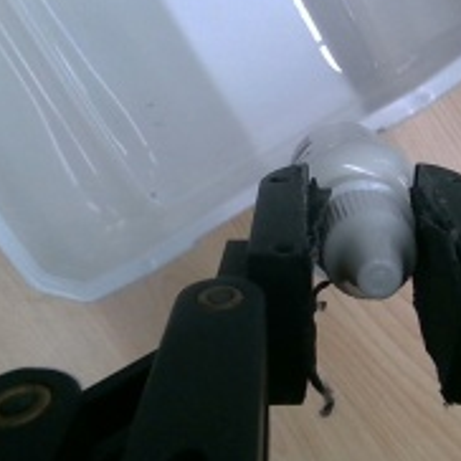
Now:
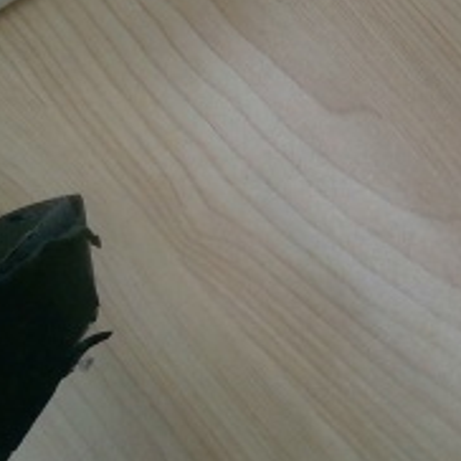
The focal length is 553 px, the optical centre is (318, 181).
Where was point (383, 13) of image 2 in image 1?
hidden
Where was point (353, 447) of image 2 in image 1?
[383, 444]
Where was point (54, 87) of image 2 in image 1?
[244, 229]
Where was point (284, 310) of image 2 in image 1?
[358, 371]
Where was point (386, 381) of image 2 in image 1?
[407, 415]
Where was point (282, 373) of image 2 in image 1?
[351, 403]
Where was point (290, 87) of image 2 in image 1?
hidden
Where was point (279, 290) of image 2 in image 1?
[357, 359]
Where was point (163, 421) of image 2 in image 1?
[286, 417]
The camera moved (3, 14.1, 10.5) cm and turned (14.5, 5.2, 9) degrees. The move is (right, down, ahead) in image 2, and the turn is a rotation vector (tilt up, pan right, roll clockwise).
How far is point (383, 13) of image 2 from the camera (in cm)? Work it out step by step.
In image 1: hidden, so can't triangulate
Depth ≈ 20.4 cm
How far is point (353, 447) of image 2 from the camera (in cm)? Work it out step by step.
In image 1: (383, 444)
Lens distortion: small
Without the rotation = (383, 444) rotated by (-14.5, -5.2, -9) degrees = (398, 626)
Parallax in y = 626 - 447 = 179 px
Pixels from centre = 626 - 181 = 445 px
Depth = (focal length × move down - pixels from centre × move ahead) / parallax = (553 × 14.1 - 445 × 10.5) / 179 = (7797.3 - 4672.5) / 179 = 3124.8 / 179 = 17.5 cm
